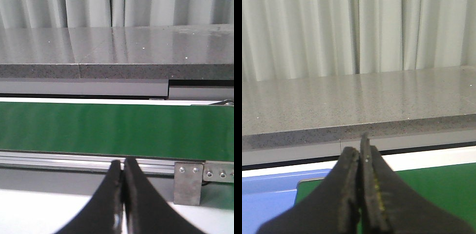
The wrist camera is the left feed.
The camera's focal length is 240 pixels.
Measured point to point, the spot at pixel (55, 187) and the metal bracket seen at (188, 182) are 19.2 centimeters apart.
Depth comparison of the spot at pixel (193, 66) and the spot at pixel (196, 194): the farther is the spot at pixel (193, 66).
From where the picture was taken, the metal bracket seen at (188, 182) is about 30.1 centimeters away.
The distance between the camera and the spot at pixel (187, 24) comes out to 114.4 centimeters.
Measured from the camera, the spot at pixel (134, 99) is 63.4 centimeters away.
The depth of the spot at pixel (90, 25) is 118.2 centimeters.
The spot at pixel (55, 187) has a depth from the camera of 36.3 centimeters.
The z-distance from the camera to the spot at pixel (93, 21) is 116.6 centimeters.
